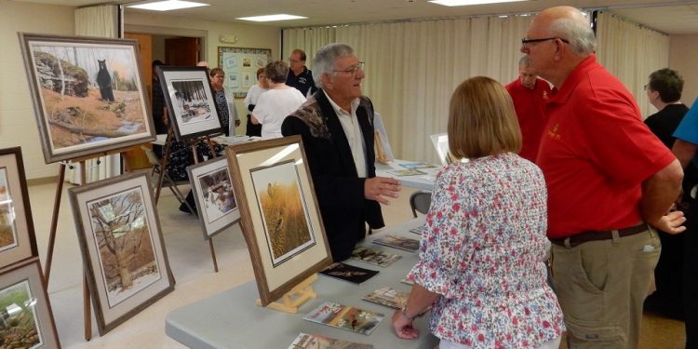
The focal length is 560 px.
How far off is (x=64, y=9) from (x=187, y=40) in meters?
2.30

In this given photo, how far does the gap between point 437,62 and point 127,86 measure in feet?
20.5

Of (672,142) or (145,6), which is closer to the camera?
(672,142)

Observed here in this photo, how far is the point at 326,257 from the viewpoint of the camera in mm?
1664

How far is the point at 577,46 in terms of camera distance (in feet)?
5.57

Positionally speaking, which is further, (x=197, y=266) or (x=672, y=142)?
(x=197, y=266)

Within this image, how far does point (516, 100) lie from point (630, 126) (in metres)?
1.22

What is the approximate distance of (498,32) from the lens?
791cm

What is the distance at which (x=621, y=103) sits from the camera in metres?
1.58

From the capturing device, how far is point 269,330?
139cm

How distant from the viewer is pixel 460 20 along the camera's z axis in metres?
8.24

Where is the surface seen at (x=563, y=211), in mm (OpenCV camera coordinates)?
(640, 111, 1680)

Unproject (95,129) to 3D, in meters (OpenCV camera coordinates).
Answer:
(-1.24, -0.22, 2.75)

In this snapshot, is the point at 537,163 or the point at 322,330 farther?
the point at 537,163

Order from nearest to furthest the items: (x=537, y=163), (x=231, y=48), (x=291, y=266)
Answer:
1. (x=291, y=266)
2. (x=537, y=163)
3. (x=231, y=48)

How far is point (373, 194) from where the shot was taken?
5.96 ft

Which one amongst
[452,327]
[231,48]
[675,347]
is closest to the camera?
[452,327]

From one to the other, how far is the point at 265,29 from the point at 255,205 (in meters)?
9.30

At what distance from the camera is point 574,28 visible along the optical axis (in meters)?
1.68

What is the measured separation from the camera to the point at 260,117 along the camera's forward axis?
541cm

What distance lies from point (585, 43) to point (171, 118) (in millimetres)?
2770

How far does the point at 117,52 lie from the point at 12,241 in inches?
42.6

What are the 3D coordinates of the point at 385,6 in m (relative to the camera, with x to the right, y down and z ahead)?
(0.46, -2.12, 7.08)
